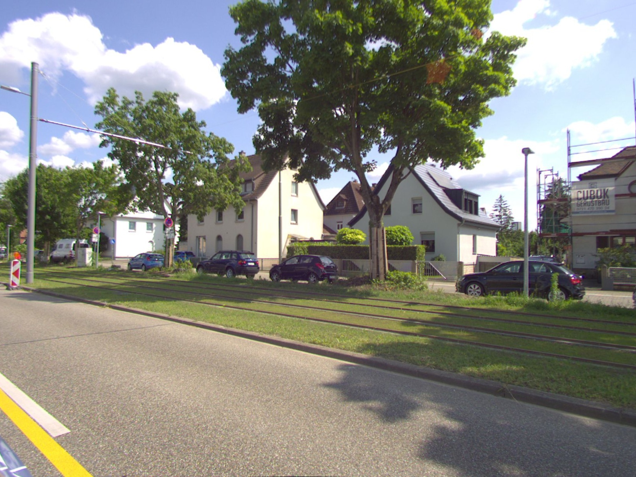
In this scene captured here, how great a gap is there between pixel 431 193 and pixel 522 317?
67.4 ft

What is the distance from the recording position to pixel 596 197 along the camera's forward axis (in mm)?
22762

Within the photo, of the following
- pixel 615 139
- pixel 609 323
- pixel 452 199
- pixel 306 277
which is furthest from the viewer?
pixel 452 199

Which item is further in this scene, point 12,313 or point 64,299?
point 64,299

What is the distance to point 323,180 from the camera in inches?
821

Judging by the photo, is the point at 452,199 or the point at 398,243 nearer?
the point at 398,243

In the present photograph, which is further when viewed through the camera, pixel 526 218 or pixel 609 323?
pixel 526 218

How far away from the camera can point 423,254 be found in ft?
80.9

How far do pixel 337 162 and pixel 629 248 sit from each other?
16864 mm

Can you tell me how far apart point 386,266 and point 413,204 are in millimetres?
15085

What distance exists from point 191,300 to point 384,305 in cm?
611

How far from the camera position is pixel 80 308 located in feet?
34.3

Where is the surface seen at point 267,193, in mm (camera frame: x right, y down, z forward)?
(-5009, -4342, 39269)

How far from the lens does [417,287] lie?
15.6m

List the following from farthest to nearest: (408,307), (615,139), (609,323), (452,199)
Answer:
(452,199), (615,139), (408,307), (609,323)

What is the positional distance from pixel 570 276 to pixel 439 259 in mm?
15115

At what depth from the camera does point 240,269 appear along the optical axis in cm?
2241

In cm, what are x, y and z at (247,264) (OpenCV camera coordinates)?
(-404, 146, 2274)

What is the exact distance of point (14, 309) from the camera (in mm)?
9963

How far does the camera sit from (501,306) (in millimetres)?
11721

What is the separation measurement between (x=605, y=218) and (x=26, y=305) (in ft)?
91.0

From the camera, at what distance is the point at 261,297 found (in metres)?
14.0

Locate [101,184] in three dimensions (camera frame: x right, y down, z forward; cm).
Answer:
(-2081, -510, 3732)
